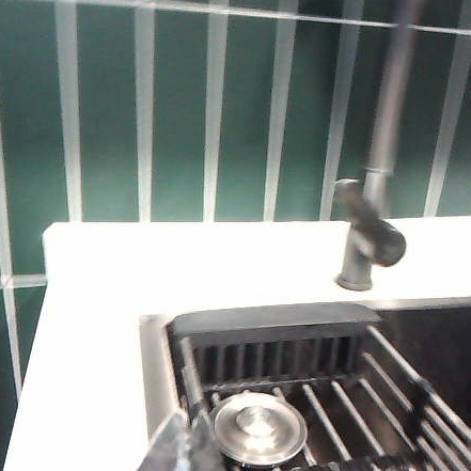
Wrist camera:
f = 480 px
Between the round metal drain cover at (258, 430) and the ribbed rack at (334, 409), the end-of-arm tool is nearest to the round metal drain cover.
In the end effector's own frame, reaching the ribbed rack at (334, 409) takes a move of 0.104 m right, 0.301 m down and 0.275 m forward.
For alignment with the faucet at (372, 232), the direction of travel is right.
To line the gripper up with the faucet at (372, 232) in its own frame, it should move 0.142 m right and 0.152 m down.
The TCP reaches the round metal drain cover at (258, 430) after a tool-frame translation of 0.026 m right, 0.262 m down and 0.216 m forward.
